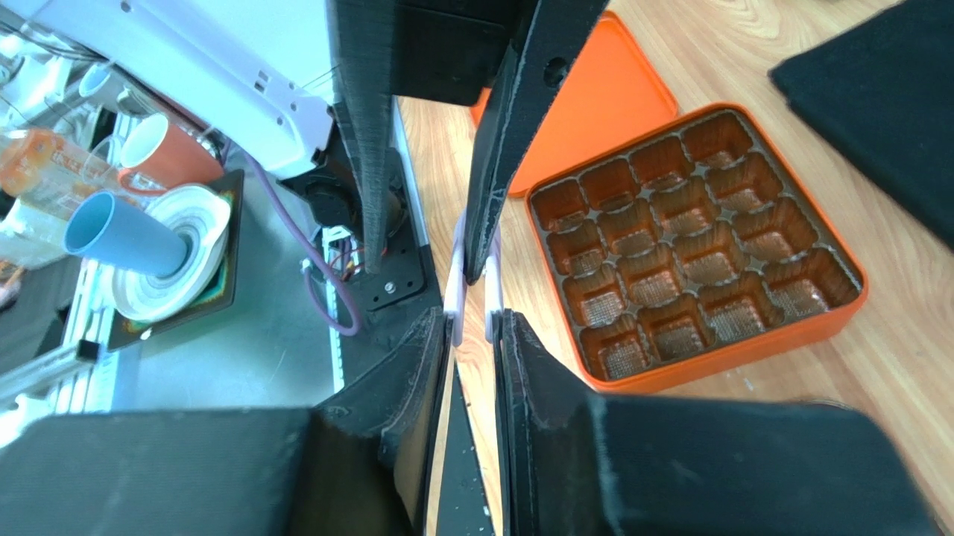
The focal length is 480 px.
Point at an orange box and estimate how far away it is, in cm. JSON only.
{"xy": [706, 272], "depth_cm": 36.1}
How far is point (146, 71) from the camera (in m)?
0.312
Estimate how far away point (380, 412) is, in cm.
7.2
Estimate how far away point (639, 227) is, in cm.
38.8
